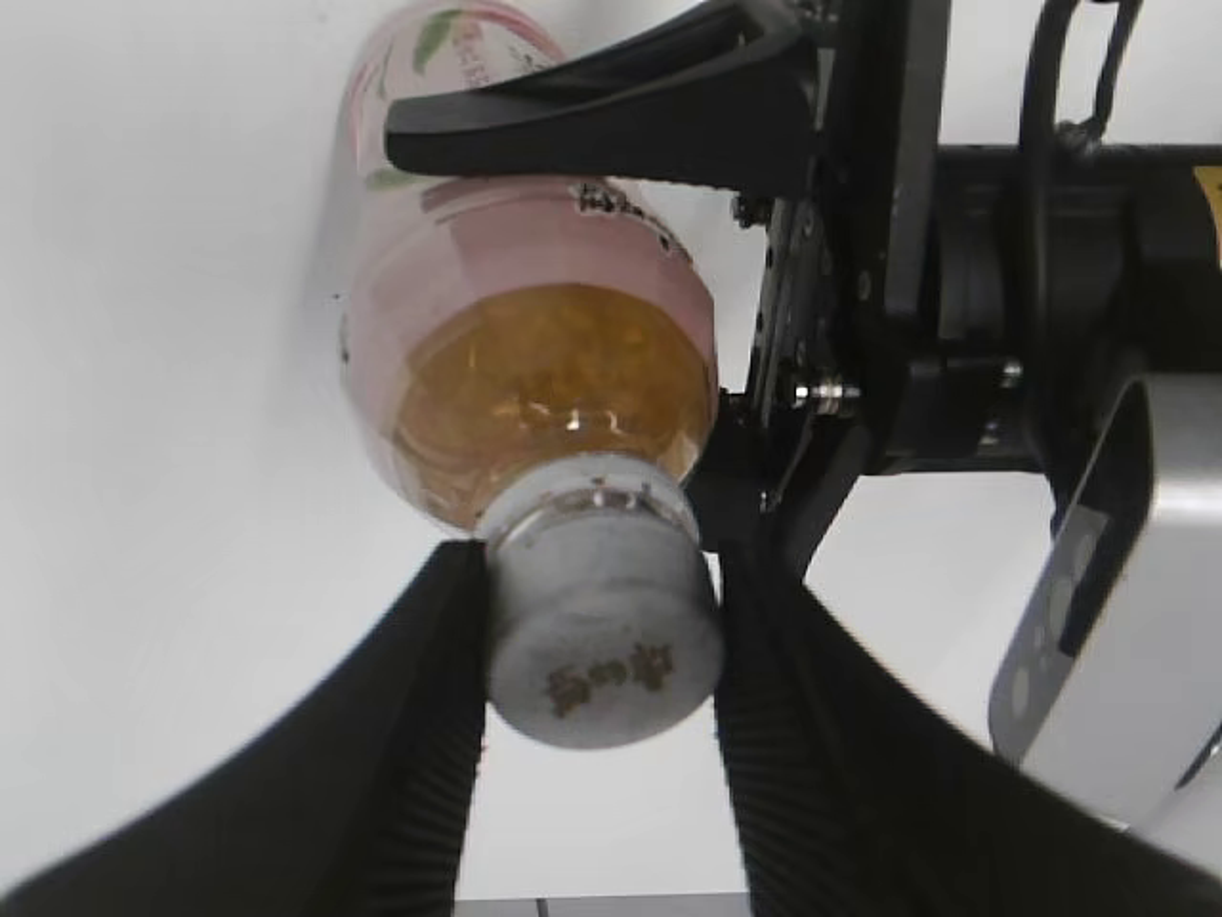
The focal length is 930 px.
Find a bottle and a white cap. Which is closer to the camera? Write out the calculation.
Bottle: at (531, 362), depth ≈ 13.1 cm
White cap: at (608, 650), depth ≈ 10.5 cm
Compare the depths: 10.5 < 13.1
Closer: white cap
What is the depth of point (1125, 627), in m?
0.119
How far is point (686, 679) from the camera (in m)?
0.108
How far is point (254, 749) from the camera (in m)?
0.076
